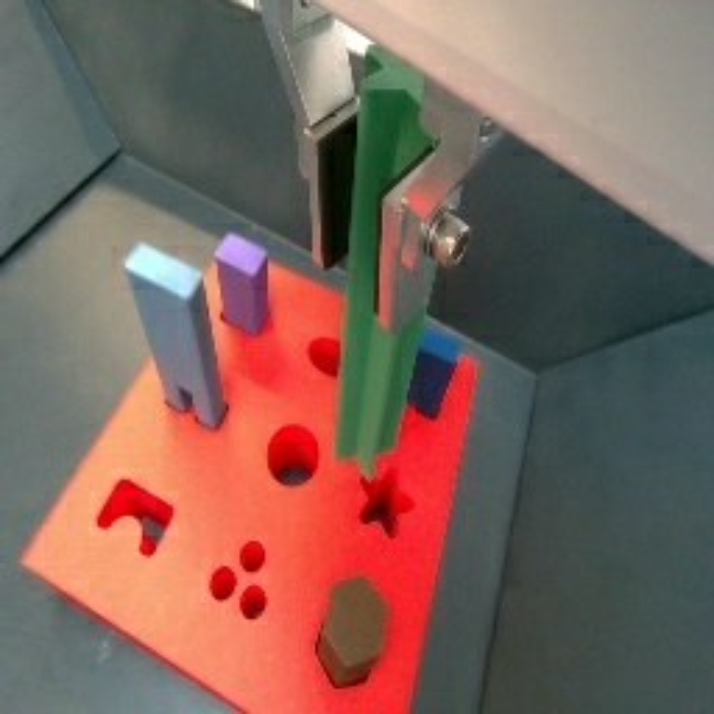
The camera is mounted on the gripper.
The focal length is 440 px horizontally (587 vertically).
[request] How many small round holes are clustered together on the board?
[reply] There are three small round holes clustered together.
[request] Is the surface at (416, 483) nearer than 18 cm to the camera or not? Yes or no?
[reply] no
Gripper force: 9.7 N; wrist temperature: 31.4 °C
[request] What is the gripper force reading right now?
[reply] 9.7 N
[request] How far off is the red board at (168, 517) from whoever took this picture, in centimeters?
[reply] 29.0 cm
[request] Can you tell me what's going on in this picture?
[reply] A gripper holds a long green star-shaped peg above a red board with shaped holes, some of which already have pegs in them.
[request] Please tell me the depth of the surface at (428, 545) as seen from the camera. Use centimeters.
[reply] 27.9 cm
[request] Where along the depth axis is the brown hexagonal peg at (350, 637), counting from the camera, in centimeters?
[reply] 20.3 cm
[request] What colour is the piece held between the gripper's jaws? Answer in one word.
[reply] Green
